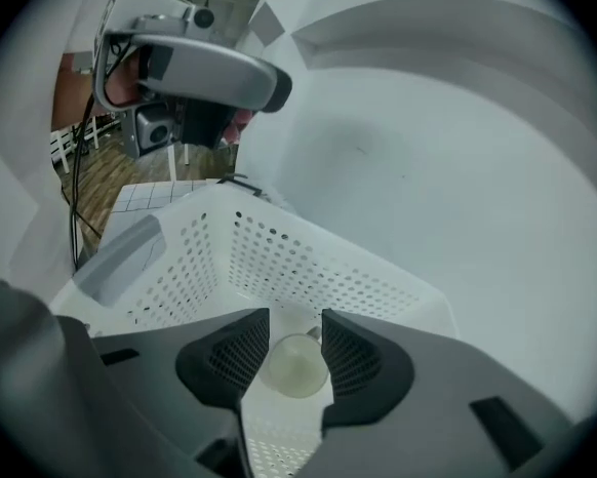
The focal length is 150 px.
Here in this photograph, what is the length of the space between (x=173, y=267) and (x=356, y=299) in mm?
244

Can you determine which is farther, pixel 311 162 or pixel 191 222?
pixel 311 162

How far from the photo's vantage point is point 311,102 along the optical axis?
1.919ft

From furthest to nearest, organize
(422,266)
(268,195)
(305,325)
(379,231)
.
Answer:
1. (268,195)
2. (379,231)
3. (422,266)
4. (305,325)

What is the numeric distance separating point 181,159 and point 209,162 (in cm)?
47.7

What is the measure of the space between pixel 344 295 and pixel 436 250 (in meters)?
0.266

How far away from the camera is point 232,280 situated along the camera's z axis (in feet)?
0.863

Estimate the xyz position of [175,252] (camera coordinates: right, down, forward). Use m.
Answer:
(-0.133, 0.016, 0.140)

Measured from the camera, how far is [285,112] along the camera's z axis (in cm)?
71.1

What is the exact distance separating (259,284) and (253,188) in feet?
1.304

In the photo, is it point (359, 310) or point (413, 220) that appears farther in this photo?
point (413, 220)

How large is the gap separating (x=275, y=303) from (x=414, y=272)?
1.142ft

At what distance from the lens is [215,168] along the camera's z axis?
81.57 inches

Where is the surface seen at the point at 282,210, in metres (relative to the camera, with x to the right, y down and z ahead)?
(-0.017, -0.031, 0.166)

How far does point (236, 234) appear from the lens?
19.7 cm

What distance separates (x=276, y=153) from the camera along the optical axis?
90.4cm

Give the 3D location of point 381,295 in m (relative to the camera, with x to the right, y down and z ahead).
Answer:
(0.119, 0.082, 0.201)

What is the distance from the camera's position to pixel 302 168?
73.1 centimetres

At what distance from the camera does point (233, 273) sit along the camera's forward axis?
249 mm

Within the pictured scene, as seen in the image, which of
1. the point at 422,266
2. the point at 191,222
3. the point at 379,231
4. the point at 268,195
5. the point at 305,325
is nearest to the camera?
the point at 191,222

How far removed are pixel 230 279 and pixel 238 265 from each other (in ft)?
0.170

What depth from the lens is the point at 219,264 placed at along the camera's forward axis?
0.234 m

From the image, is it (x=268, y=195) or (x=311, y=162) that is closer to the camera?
(x=268, y=195)
